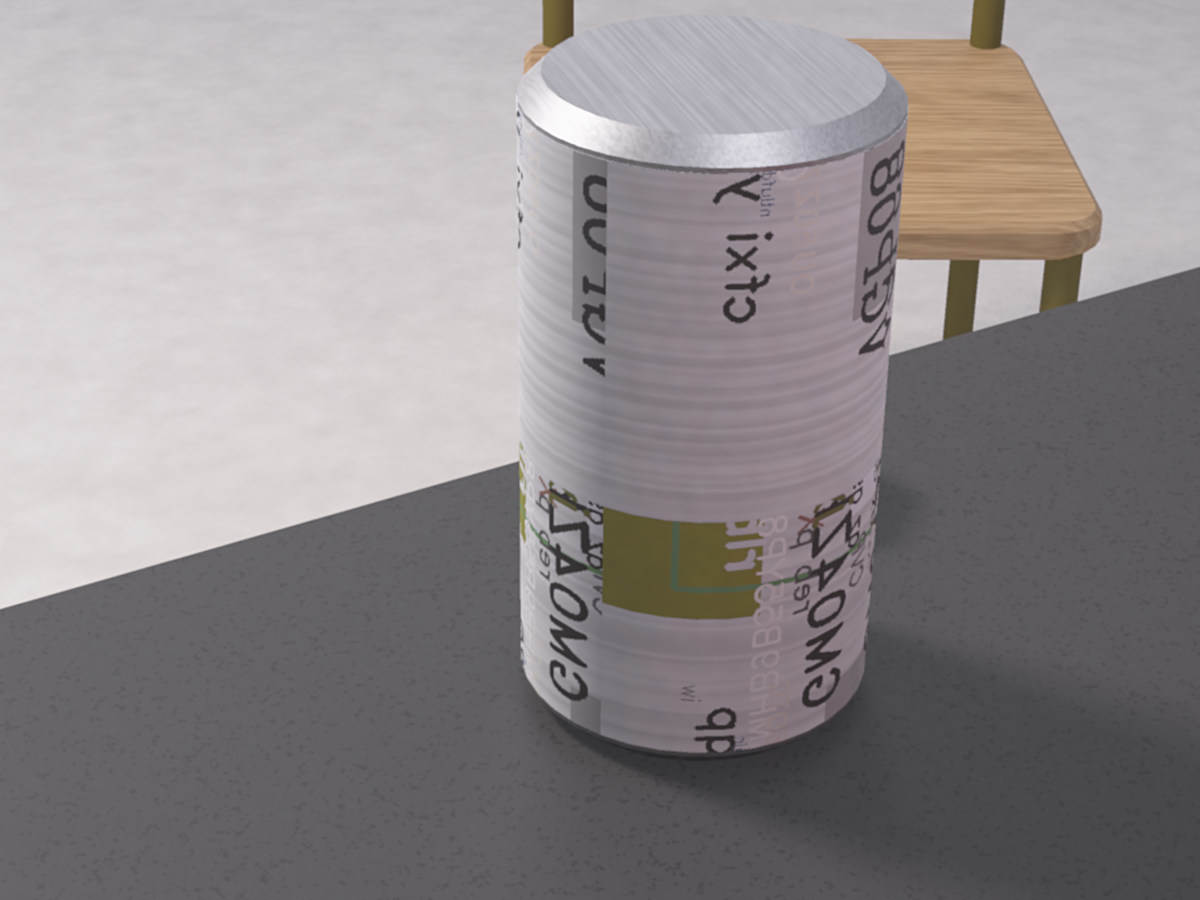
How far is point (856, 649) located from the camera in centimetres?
42.9

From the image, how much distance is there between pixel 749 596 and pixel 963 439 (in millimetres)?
143

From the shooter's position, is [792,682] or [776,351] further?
[792,682]

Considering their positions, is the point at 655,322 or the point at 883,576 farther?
the point at 883,576

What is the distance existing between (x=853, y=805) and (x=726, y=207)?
115 millimetres

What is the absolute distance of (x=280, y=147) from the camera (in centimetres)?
305.5

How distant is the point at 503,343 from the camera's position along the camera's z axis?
255.9 centimetres

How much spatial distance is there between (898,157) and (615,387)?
0.06 metres

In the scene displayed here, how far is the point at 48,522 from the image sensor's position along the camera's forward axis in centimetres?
221.7

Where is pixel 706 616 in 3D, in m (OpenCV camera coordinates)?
(0.019, 0.029, 0.403)

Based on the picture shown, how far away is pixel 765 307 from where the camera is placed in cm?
37.5

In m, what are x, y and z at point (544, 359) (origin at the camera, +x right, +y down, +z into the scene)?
(-0.009, -0.015, 0.396)

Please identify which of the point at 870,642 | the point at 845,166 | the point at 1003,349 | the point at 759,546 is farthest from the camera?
the point at 1003,349

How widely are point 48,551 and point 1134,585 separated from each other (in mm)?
1808

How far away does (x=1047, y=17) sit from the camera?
11.638ft

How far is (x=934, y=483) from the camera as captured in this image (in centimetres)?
51.3

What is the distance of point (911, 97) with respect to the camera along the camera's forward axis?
194.3 cm
